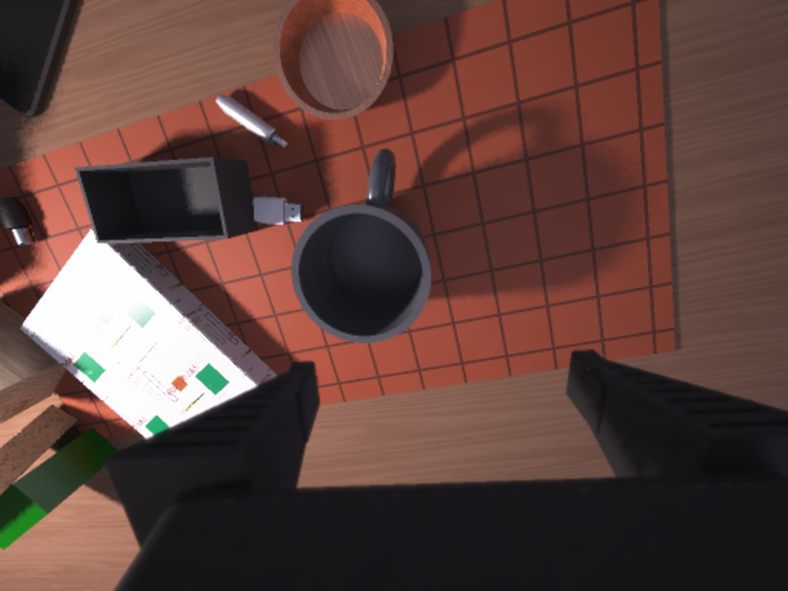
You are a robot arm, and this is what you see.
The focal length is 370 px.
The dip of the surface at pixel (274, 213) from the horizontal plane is 2°.
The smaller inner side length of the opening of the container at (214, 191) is 4.4 cm.
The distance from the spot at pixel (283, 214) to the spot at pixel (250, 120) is 6.2 cm.
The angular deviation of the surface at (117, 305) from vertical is 90°.
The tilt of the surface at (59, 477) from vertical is 0°.
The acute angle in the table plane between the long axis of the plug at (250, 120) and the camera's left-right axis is 34°.
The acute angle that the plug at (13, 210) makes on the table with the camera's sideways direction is 81°.
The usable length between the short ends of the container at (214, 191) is 8.9 cm.
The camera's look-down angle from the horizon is 71°.
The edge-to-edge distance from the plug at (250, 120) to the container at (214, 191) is 1.9 cm.
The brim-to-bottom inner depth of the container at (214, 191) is 3.8 cm.
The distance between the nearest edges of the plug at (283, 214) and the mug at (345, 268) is 2.3 cm.
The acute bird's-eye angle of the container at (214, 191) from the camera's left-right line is 3°.
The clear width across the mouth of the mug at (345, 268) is 7.0 cm.
